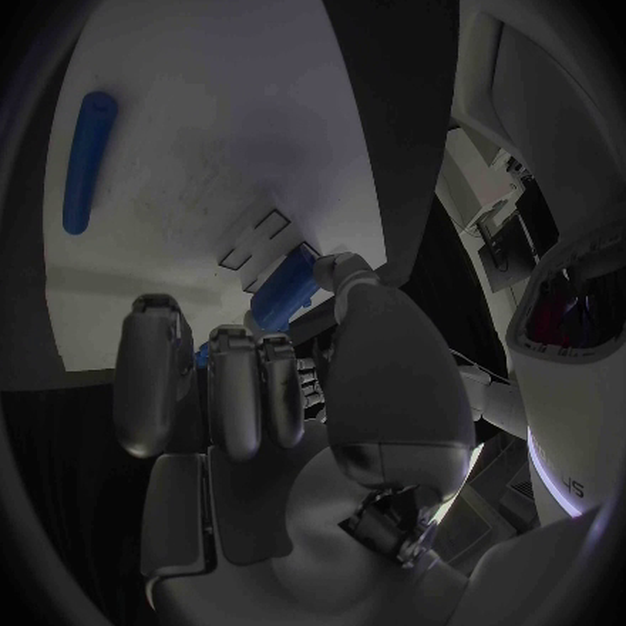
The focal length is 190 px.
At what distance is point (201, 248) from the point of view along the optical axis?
0.392 ft

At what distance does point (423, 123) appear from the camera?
0.333 feet

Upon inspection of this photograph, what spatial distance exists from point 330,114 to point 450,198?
152.2cm

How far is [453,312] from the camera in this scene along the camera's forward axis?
1110mm

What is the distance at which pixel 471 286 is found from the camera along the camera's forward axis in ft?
3.453

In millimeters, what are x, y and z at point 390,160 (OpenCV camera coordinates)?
(61, -95, 125)

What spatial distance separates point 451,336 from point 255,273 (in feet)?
4.549

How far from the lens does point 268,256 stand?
0.142 m

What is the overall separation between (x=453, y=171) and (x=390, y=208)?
53.48 inches

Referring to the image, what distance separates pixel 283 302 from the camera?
0.473 feet

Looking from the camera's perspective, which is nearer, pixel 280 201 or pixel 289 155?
pixel 289 155

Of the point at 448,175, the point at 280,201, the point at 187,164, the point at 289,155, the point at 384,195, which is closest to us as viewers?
the point at 187,164

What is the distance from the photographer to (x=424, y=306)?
3.866 ft

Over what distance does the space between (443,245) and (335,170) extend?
1.415 m

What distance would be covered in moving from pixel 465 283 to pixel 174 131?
151.3cm

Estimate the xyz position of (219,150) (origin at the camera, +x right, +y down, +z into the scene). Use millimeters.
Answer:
(-44, -63, 72)

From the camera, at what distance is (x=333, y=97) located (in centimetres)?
7.2

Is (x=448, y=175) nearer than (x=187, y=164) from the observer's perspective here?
No

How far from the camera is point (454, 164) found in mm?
930

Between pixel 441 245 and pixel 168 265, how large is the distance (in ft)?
4.926

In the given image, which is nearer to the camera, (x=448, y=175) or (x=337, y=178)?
(x=337, y=178)

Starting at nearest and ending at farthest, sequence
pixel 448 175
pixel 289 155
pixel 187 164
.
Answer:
pixel 187 164 < pixel 289 155 < pixel 448 175

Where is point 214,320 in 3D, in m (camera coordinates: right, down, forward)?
(-0.126, 0.008, 0.224)
